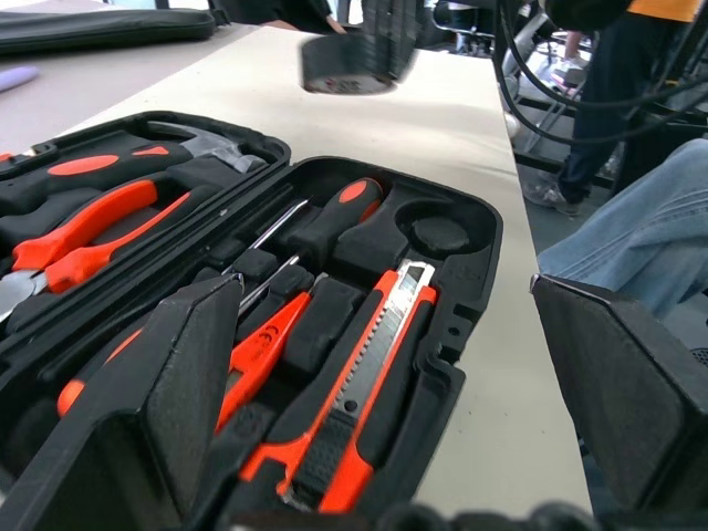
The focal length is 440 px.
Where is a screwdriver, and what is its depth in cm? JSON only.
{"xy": [357, 201], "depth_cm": 26.3}
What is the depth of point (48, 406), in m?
0.152
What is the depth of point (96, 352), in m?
0.167
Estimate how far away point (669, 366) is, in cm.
6.2
